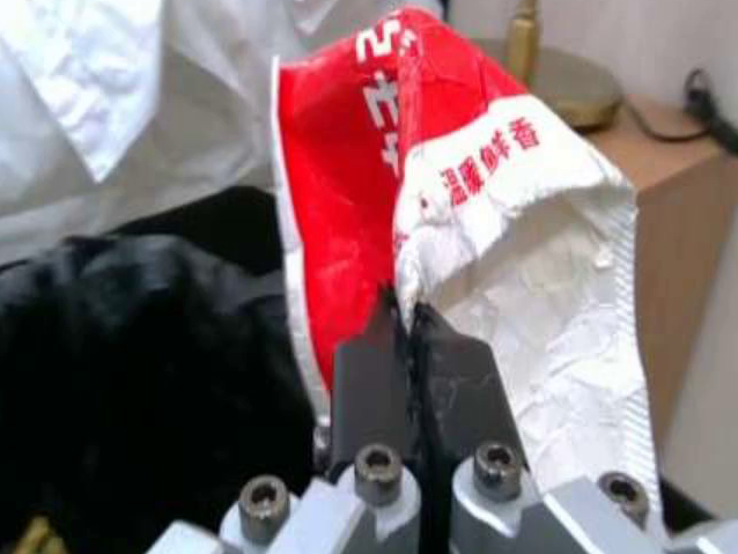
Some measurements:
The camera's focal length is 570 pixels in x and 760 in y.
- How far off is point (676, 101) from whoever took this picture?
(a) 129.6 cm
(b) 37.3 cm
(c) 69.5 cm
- c
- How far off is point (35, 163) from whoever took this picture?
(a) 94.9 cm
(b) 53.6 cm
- b
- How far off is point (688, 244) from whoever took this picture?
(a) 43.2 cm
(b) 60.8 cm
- b
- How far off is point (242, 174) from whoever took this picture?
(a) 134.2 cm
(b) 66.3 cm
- b
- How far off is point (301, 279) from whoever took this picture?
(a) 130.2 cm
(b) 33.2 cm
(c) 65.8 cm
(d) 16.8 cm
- d
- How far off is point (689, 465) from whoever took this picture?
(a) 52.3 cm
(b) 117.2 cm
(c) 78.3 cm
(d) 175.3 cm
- c
